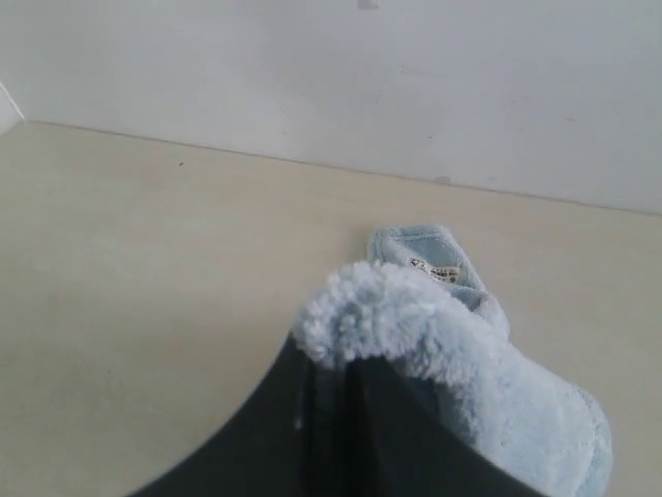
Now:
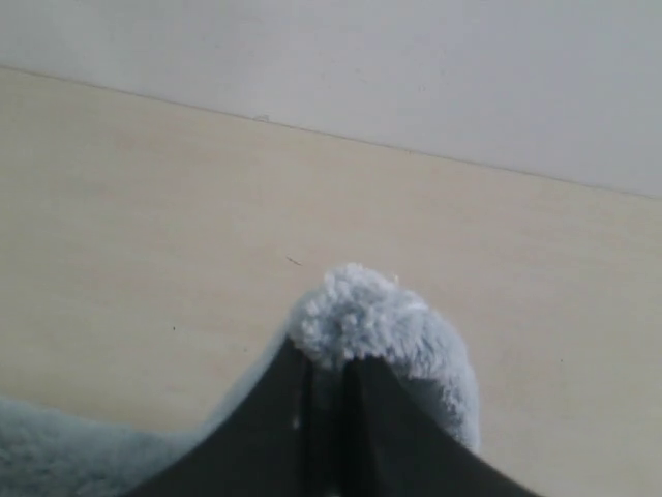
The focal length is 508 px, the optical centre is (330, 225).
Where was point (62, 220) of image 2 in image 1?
[233, 301]
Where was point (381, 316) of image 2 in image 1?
moved
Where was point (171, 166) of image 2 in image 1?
[344, 240]
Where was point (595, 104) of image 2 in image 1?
out of view
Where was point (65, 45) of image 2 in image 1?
[247, 117]
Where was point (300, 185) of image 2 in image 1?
[495, 266]
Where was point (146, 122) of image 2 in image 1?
[320, 191]
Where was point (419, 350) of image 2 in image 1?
moved
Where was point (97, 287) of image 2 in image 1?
hidden
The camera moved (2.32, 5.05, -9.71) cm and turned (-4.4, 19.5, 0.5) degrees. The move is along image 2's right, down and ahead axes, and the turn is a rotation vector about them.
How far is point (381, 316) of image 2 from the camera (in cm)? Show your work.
Match in image 1: it moved, so can't triangulate
Depth ≈ 11.9 cm
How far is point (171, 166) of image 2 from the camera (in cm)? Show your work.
Match in image 1: (344, 240)
Lens distortion: small
Corrected for the turn = (344, 240) rotated by (4.4, -19.5, -0.5) degrees = (166, 201)
Disparity in y = 201 − 166 = 35 px
Pixels from centre = 201 − 225 = -24 px
Depth = (focal length × move down − pixels from centre × move ahead) / disparity = (508 × 5.05 − (-24) × (-9.71)) / 35 = (2565.4 − 233.04) / 35 = 2332.36 / 35 = 66.6 cm
